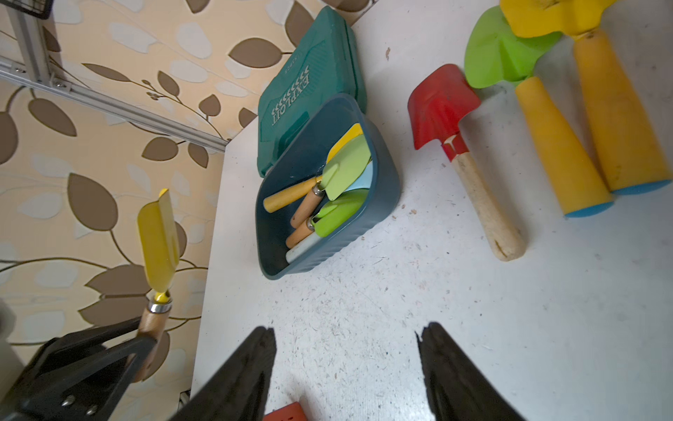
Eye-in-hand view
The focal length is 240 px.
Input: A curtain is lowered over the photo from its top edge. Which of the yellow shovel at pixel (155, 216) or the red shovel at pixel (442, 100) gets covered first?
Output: the red shovel
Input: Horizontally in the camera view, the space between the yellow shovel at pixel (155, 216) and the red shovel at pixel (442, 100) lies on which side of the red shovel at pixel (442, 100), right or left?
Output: left
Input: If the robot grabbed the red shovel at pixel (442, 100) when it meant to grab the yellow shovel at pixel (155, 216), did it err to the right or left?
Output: right
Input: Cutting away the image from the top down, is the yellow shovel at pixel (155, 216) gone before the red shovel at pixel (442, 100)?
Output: no
